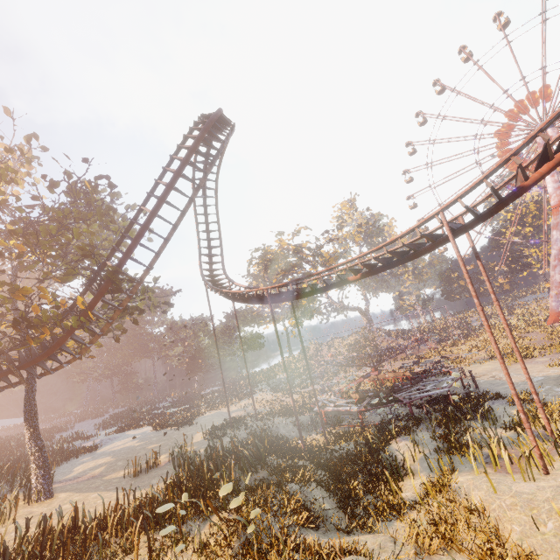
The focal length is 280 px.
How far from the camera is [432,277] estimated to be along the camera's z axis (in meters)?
78.6

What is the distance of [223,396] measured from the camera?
39406 millimetres

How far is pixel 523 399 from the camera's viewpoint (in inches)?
612

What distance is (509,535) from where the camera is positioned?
7.11 meters

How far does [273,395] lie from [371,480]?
879 inches

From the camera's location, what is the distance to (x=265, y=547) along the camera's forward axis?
7.04 m

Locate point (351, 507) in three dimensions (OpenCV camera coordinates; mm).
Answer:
(2591, 8249, 10172)

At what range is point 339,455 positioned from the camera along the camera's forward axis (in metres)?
14.7

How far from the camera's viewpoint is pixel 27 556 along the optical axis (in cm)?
824

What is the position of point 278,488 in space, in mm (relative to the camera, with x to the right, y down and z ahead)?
(-46, 7249, 9727)

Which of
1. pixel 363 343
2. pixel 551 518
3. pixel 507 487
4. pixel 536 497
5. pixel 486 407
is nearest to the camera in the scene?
pixel 551 518

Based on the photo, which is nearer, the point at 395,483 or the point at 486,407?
the point at 395,483

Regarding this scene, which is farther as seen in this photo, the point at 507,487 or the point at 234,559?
the point at 507,487

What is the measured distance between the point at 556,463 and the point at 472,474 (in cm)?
262

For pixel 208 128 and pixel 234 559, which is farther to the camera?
pixel 208 128

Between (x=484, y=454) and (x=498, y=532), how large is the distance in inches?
209

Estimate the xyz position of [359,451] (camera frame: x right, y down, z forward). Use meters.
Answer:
(4.02, 8.69, 14.23)

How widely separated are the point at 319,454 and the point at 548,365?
61.7 ft

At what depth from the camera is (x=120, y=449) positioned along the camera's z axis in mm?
23953

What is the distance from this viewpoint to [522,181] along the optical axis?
1010 centimetres

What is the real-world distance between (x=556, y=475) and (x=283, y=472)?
29.9ft

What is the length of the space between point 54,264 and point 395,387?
21.3 m

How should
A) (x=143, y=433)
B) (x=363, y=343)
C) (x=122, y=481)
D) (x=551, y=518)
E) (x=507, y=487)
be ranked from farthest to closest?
(x=363, y=343), (x=143, y=433), (x=122, y=481), (x=507, y=487), (x=551, y=518)
